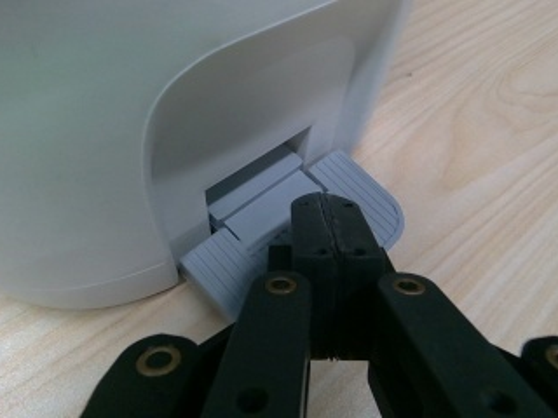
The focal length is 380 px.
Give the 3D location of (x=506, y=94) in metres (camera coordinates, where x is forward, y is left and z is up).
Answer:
(0.189, -0.116, 0.058)

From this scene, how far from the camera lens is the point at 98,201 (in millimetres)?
70

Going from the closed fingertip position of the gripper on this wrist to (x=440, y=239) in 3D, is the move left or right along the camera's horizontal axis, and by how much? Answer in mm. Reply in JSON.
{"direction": "right", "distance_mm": 45}

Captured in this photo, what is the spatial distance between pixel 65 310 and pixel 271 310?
0.08 meters

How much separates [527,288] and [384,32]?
0.313 feet

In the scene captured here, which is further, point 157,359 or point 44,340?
point 44,340

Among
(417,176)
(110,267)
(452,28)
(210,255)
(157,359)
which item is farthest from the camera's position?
(452,28)

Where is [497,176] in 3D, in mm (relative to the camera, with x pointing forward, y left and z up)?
(154, -91, 13)

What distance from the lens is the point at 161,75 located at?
0.06 metres

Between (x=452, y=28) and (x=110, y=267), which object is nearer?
(x=110, y=267)

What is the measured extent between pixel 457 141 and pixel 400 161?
0.03 m

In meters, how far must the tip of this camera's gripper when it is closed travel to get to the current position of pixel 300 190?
0.02

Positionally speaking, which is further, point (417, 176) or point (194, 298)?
point (417, 176)

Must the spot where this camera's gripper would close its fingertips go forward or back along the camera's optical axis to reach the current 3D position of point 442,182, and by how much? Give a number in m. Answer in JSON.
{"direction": "forward", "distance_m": 0.037}

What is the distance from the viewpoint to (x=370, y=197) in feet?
0.41

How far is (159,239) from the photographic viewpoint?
89 millimetres

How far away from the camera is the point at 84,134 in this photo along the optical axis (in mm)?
58

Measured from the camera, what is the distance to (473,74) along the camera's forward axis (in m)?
0.20

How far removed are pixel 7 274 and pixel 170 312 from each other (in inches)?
1.70

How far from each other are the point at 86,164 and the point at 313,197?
0.06m

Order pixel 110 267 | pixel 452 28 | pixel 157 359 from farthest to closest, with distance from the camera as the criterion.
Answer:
pixel 452 28
pixel 110 267
pixel 157 359

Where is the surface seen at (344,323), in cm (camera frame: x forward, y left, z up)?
(7.7, -1.3, -2.3)

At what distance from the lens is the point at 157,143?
0.07 metres

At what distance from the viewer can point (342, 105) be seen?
0.12 m

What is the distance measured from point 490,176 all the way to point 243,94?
121 millimetres

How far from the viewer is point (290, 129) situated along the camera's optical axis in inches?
4.33

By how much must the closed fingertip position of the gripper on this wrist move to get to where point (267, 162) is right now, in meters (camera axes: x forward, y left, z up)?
(0.014, 0.017, 0.023)
